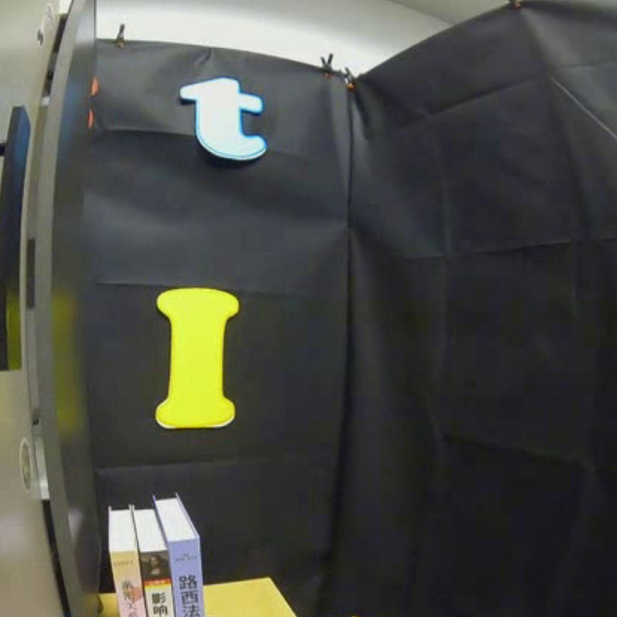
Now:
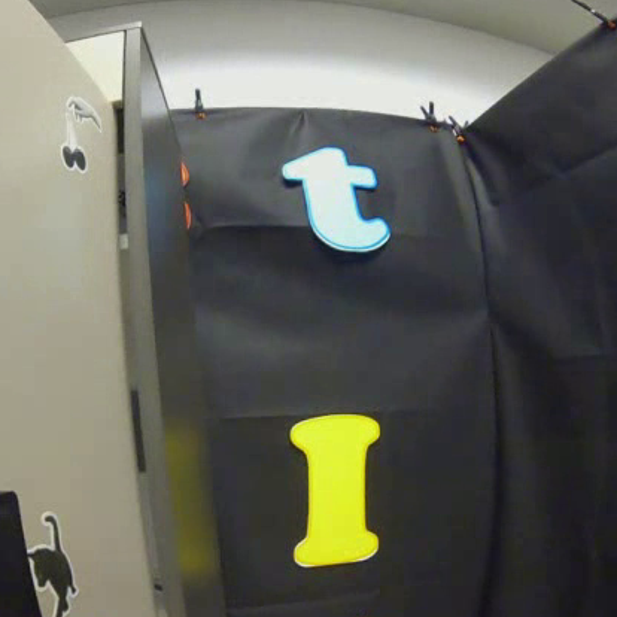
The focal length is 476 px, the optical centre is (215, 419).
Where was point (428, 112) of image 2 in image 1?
[326, 62]
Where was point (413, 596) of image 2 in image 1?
[272, 468]
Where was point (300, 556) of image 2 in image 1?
[161, 417]
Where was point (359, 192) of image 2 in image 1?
[245, 115]
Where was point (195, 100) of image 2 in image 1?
[119, 33]
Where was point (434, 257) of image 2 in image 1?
[305, 173]
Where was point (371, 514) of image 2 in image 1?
[228, 382]
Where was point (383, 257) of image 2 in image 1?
[257, 166]
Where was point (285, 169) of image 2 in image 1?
[183, 90]
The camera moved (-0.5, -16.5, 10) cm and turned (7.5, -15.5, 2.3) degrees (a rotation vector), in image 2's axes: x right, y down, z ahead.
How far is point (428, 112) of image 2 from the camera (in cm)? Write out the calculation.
Same point in image 1: (326, 62)
Lens distortion: too large to triangulate
Estimated depth ≈ 85.1 cm
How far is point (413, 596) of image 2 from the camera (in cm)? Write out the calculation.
Same point in image 1: (272, 468)
Lens distortion: too large to triangulate
Estimated depth ≈ 85.6 cm
